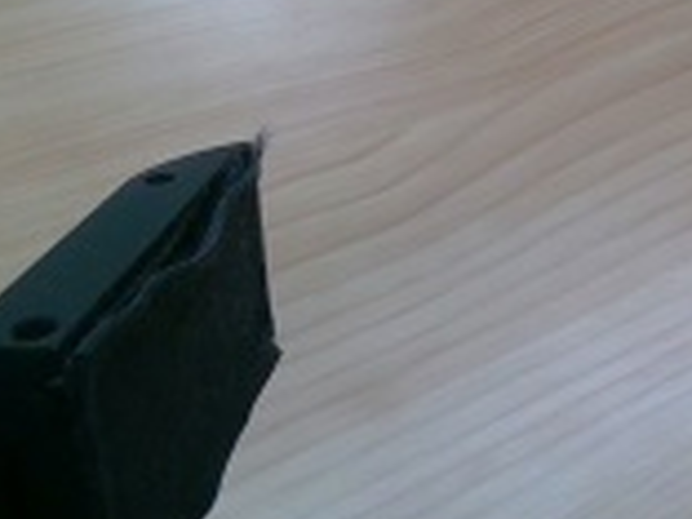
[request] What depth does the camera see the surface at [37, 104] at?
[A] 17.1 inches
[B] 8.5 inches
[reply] B
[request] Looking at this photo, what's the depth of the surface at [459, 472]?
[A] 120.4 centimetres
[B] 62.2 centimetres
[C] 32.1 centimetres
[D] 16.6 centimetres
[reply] D
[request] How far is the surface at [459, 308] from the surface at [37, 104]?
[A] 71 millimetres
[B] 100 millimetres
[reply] B
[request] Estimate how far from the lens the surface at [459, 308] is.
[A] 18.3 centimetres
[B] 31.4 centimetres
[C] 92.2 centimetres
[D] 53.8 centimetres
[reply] A
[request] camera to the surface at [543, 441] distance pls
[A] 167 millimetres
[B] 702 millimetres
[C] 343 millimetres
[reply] A
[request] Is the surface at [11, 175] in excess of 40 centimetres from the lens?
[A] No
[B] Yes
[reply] A
